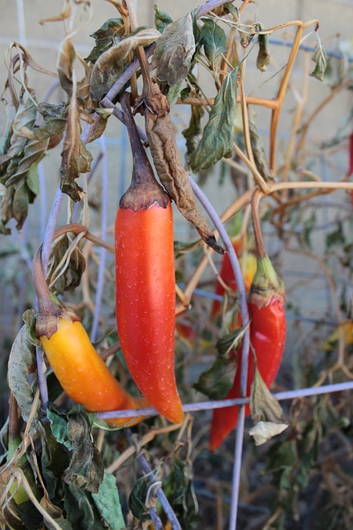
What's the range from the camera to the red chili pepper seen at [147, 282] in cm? Measured from the camera, the red chili pepper seen at [147, 282] is 32.9 cm away.
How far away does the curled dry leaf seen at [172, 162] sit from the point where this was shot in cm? The range from the camera to the curled dry leaf seen at [172, 162] is 30.9 cm.
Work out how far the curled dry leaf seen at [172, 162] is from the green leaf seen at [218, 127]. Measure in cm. distance from the curled dry leaf seen at [172, 162] to the green leaf seen at [218, 127] is roughly 3.3 cm
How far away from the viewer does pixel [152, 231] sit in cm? The z-distance from the camera to pixel [152, 231] is 32.3 cm.
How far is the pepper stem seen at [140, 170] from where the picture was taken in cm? The depth of the pepper stem seen at [140, 170] is 32.4 cm.
